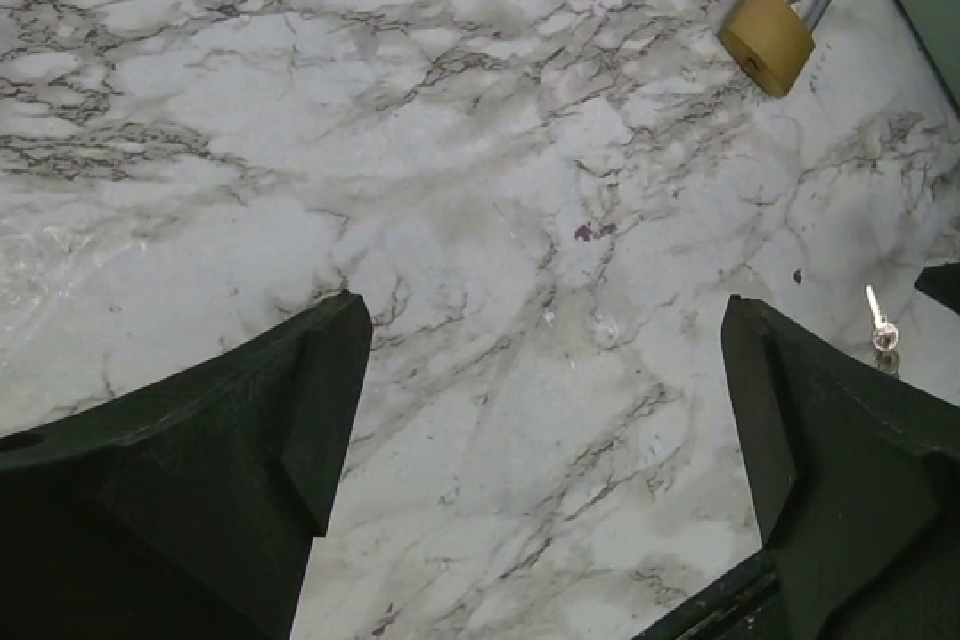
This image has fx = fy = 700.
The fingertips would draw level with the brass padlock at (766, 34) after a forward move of 265 mm.
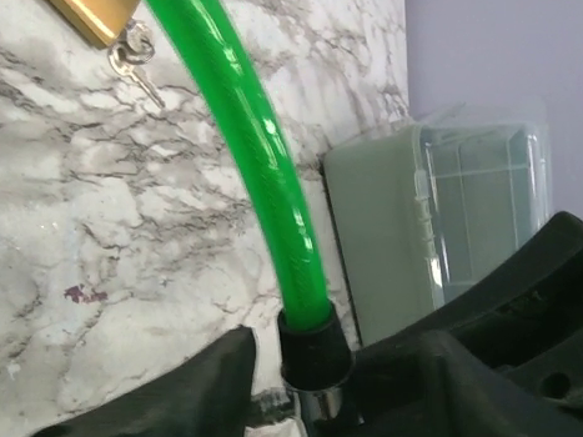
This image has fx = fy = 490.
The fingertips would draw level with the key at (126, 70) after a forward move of 201 mm.
